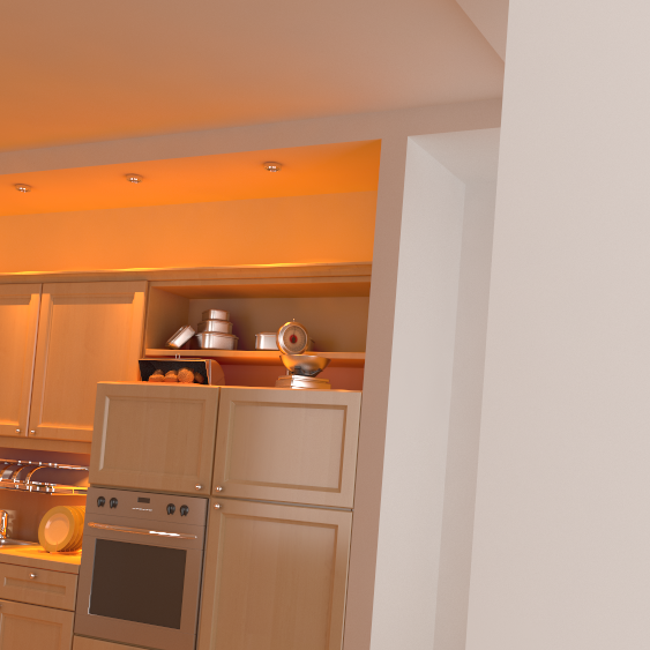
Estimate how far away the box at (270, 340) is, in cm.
428.8
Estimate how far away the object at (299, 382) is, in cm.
386.7
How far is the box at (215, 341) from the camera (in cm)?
446.8
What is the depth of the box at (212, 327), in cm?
447.3
